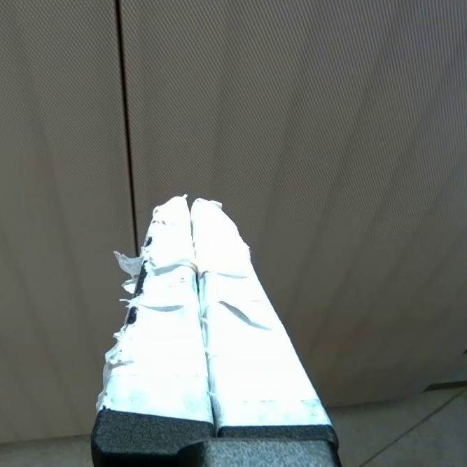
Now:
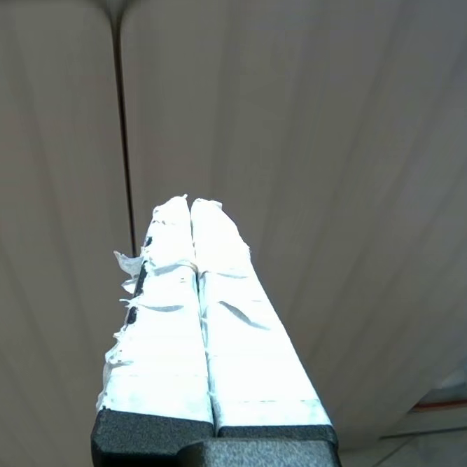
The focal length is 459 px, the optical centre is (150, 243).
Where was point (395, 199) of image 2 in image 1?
out of view
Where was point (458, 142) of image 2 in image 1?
out of view
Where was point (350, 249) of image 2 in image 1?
out of view
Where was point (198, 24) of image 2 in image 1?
out of view
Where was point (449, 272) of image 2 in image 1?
out of view
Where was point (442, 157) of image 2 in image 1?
out of view
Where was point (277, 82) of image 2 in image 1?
out of view
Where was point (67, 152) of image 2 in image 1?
out of view
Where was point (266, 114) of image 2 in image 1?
out of view
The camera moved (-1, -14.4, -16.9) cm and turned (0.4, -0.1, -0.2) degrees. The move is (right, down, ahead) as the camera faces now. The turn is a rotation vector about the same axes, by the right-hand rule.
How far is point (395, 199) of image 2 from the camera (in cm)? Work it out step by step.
Match in image 1: out of view, so can't triangulate
Depth ≈ 33.8 cm
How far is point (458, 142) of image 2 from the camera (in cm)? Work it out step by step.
Match in image 1: out of view, so can't triangulate
Depth ≈ 30.3 cm
